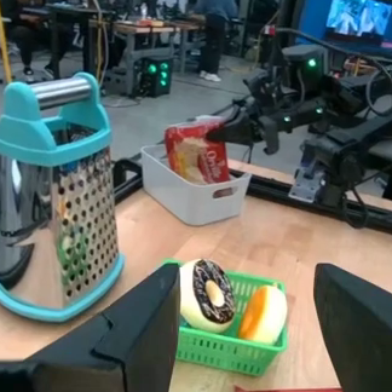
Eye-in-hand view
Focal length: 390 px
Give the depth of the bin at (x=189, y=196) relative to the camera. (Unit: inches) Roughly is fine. It's roughly 26 in from the lens.
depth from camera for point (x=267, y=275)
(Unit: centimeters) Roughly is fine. I'd say 57 cm.
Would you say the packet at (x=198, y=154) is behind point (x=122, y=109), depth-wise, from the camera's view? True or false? False
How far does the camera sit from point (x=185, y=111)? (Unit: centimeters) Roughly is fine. Maybe 450 cm.
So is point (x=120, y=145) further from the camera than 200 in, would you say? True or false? False
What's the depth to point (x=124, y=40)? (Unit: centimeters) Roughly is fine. Roughly 470 cm from the viewpoint.
